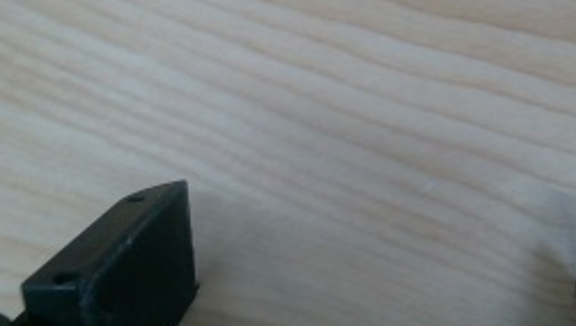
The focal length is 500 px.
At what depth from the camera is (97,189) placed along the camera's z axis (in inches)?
4.57

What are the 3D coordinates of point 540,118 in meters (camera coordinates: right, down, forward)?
(0.060, -0.011, 0.114)

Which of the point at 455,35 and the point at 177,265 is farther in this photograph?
the point at 455,35

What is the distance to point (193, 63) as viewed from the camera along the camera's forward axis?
5.16 inches

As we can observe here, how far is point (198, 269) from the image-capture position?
0.105 m

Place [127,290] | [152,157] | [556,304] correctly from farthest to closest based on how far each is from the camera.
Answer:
[152,157], [556,304], [127,290]

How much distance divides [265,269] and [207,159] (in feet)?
0.098

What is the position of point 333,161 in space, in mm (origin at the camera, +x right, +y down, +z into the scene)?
(11, 0, 114)

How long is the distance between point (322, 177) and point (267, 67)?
1.34 inches

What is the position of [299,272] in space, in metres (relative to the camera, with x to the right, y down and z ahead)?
(0.003, 0.023, 0.103)

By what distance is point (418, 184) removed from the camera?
0.109 metres

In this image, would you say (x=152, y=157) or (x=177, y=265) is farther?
(x=152, y=157)

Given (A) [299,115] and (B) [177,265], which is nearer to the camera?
(B) [177,265]

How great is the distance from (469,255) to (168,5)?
102mm

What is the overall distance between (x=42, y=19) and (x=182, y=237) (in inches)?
3.51

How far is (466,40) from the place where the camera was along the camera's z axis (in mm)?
127

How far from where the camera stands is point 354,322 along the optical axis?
0.317 ft

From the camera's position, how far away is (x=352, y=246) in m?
0.104

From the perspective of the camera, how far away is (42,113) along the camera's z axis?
0.128 m

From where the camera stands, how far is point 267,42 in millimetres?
132

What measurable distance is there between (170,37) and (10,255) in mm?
65

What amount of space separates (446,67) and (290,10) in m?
0.045

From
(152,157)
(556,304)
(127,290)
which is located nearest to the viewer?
(127,290)
